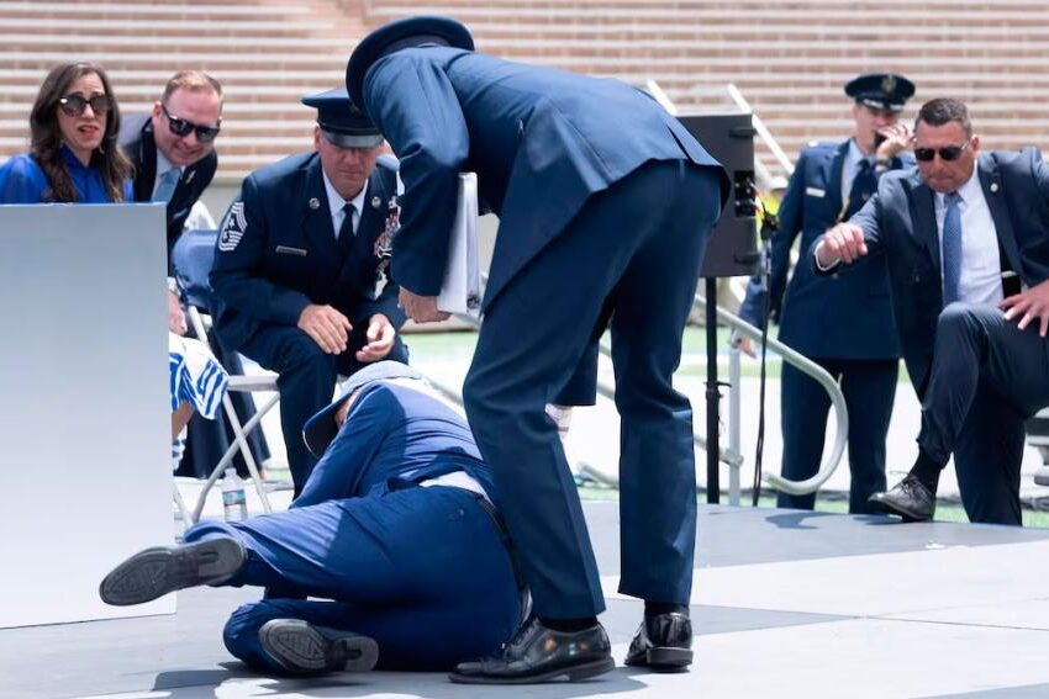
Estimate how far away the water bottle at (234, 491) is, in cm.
1348.2
